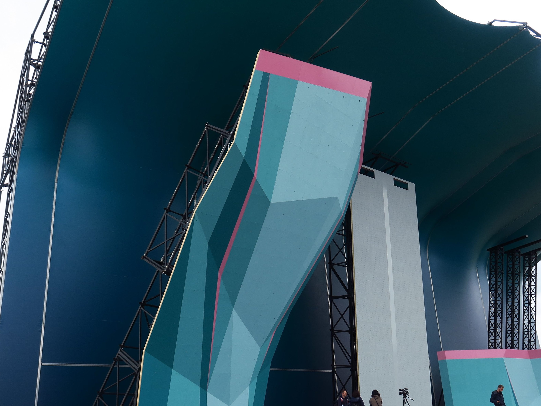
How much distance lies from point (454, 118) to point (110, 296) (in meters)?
15.2

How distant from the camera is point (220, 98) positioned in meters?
18.9

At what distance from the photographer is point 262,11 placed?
16.2m

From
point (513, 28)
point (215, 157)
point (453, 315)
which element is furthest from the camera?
point (453, 315)

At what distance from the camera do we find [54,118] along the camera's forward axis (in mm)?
17739

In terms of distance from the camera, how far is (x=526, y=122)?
2270 centimetres

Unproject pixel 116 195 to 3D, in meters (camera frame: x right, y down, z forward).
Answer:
(-5.34, -0.27, 18.56)

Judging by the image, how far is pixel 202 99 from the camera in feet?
61.5

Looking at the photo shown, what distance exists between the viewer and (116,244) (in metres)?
18.2

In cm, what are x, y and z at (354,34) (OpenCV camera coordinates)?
(277, -550, 1736)

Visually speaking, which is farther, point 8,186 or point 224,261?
point 8,186

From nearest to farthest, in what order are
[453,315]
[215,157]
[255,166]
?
[255,166] → [215,157] → [453,315]

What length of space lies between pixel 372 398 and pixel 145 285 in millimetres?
8402

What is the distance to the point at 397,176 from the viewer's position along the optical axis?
24.5m

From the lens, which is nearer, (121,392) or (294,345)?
(121,392)

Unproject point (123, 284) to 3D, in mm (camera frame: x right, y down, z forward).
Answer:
(-4933, 2741, 17933)

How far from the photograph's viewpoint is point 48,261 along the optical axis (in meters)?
17.0

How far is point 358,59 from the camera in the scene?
18.3 meters

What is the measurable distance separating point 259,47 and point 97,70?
5.27 meters

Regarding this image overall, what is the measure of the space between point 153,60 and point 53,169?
196 inches

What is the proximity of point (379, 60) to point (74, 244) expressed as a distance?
12090 millimetres

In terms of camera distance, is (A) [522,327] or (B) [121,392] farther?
(A) [522,327]

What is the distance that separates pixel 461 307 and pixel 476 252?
390 centimetres
